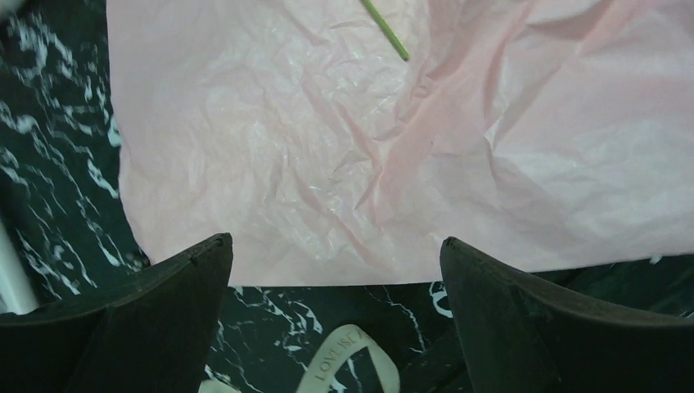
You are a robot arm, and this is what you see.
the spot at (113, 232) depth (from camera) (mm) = 373
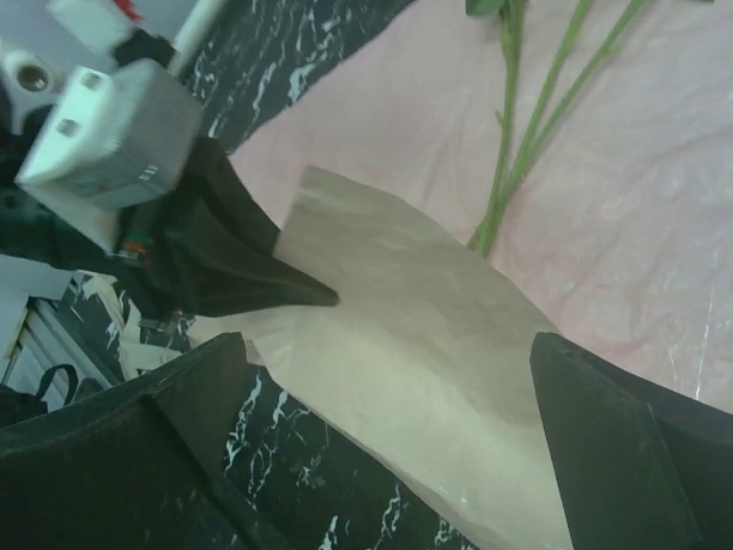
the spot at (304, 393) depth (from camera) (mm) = 320
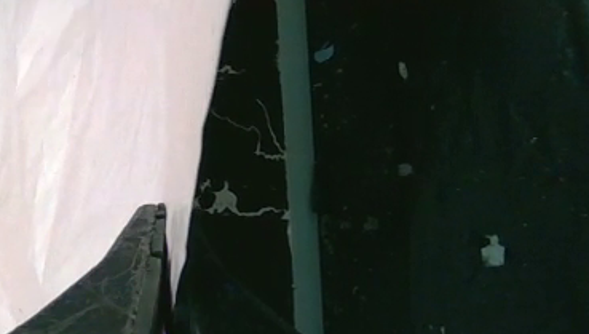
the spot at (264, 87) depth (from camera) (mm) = 209
